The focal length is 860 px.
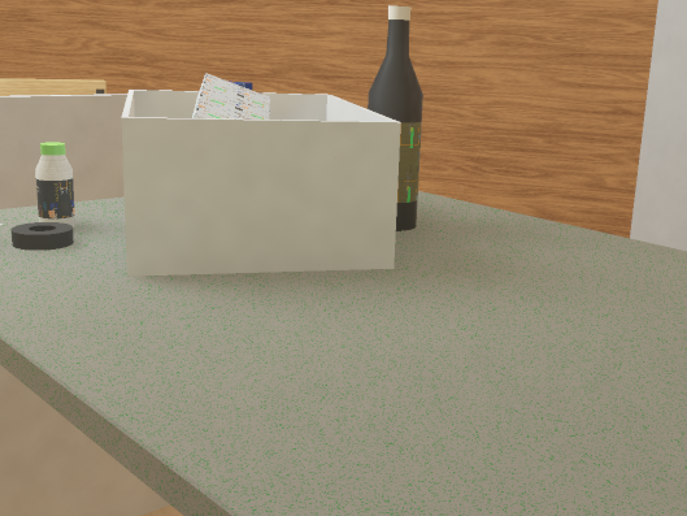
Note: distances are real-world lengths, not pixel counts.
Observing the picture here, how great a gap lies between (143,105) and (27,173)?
42.7cm

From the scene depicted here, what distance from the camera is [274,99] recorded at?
1.321 m

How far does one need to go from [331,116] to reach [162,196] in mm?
438

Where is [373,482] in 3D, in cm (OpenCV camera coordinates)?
(1.8, 13.8, 52.7)

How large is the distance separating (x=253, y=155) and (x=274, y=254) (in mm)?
114

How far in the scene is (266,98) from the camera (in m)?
1.183

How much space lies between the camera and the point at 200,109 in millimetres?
1046

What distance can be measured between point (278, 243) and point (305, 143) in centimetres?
11.6

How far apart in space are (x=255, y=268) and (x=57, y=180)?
0.328m

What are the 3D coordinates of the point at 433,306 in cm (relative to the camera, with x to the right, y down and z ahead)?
(9.1, 4.9, 87.5)

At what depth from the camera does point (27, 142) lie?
1587 mm

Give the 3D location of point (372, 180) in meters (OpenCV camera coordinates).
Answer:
(0.032, -0.088, 0.976)

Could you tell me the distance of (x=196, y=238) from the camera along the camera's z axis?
95.1cm

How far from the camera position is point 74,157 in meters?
1.649

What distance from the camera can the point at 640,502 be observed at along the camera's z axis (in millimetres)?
511

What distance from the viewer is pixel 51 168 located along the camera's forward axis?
1124 mm

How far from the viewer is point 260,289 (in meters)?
0.914

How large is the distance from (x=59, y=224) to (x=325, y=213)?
1.160 feet
